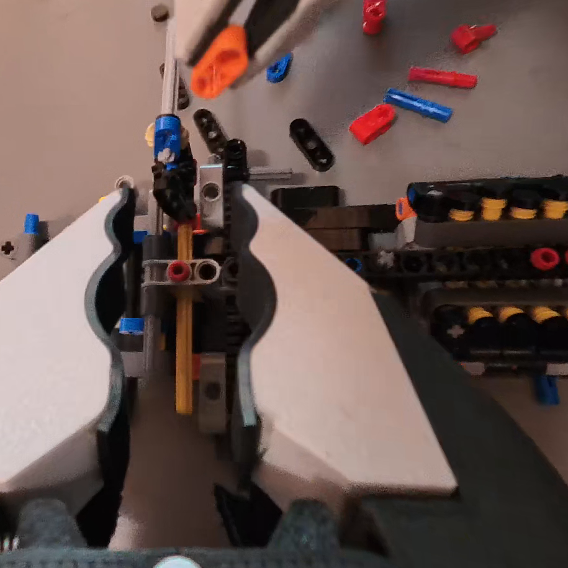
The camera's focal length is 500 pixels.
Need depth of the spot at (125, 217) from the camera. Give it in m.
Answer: 0.118m
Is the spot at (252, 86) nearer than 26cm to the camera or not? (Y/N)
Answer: Y
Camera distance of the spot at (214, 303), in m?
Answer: 0.155m
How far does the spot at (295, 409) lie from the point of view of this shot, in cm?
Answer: 7.5cm
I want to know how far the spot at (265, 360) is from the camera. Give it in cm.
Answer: 8.2cm
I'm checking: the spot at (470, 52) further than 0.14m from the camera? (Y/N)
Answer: Y
